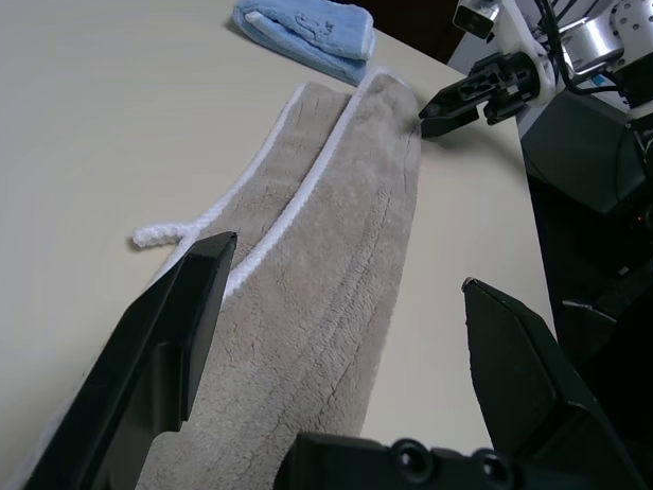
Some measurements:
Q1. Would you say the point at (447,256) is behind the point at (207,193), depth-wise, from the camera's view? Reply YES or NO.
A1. YES

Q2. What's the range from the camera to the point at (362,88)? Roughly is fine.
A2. The point at (362,88) has a depth from the camera of 445 millimeters.

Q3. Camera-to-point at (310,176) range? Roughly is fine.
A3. Judging by eye, the point at (310,176) is 319 millimeters from the camera.

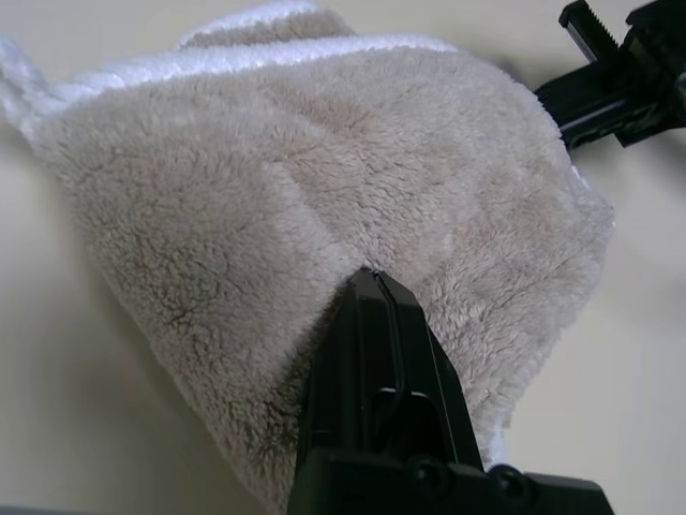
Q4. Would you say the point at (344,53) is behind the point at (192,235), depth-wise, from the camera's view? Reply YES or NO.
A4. YES

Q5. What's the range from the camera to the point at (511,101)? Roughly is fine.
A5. The point at (511,101) has a depth from the camera of 231 millimeters.

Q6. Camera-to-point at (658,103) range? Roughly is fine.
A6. Judging by eye, the point at (658,103) is 201 millimeters from the camera.

